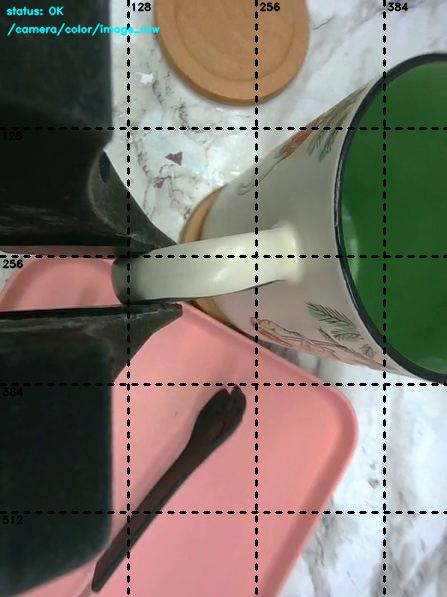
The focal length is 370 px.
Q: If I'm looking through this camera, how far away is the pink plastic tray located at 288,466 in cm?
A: 22.9 cm.
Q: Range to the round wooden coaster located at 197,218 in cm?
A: 20.5 cm.
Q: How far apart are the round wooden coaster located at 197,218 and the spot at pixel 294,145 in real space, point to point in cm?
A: 9.5 cm.
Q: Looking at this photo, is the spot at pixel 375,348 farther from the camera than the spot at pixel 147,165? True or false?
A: False.
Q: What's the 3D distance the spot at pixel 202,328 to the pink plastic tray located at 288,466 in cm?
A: 10.4 cm.
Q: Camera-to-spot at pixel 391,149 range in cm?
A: 13.3 cm.
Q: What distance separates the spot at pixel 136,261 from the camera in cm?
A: 11.0 cm.
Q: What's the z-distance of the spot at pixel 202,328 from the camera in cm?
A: 21.3 cm.
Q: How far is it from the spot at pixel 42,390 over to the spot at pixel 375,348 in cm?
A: 9.4 cm.
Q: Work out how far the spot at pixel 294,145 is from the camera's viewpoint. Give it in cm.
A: 11.8 cm.
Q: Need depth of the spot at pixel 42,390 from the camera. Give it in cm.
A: 3.3 cm.
